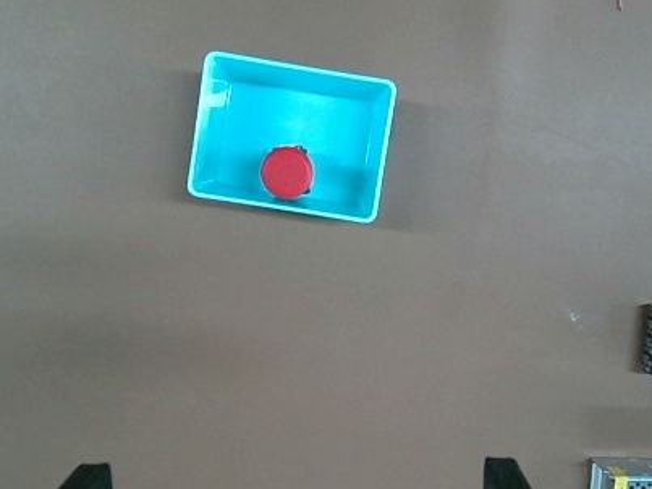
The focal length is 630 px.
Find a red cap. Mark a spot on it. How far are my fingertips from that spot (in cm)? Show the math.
Where the fingertips would meet: pixel (302, 475), depth ≈ 16.4 cm
Red cap: pixel (288, 172), depth ≈ 45.7 cm
Forward = object depth - fingertip depth = 45.7 - 16.4 = 29.3 cm
Right of the fingertips ≈ -2.8 cm
Down from the fingertips ≈ -11.0 cm
Total distance = sqrt(forward^2 + right^2 + down^2) = sqrt(29.3^2 + (-2.8)^2 + (-11.0)^2) = 31.4 cm
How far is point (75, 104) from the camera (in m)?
0.525
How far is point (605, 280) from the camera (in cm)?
55.6
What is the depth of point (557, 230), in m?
0.551
